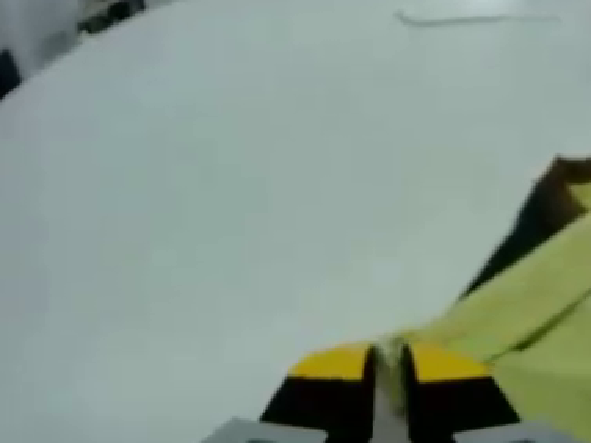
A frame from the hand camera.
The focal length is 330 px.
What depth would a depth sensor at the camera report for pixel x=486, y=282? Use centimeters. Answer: The distance between the lens and pixel x=486, y=282 is 12.2 centimetres.
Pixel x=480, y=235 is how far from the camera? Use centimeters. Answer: The distance from the camera to pixel x=480, y=235 comes out to 15.0 centimetres.
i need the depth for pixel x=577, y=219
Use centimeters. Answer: Looking through the camera, pixel x=577, y=219 is about 12.5 centimetres away.
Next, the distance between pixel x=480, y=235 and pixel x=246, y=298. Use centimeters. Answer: Going straight from pixel x=480, y=235 to pixel x=246, y=298 covers 12.0 centimetres.
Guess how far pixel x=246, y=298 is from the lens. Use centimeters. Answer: The range from the camera to pixel x=246, y=298 is 15.8 centimetres.
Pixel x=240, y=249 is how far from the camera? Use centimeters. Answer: As far as I can tell, pixel x=240, y=249 is 17.7 centimetres from the camera.
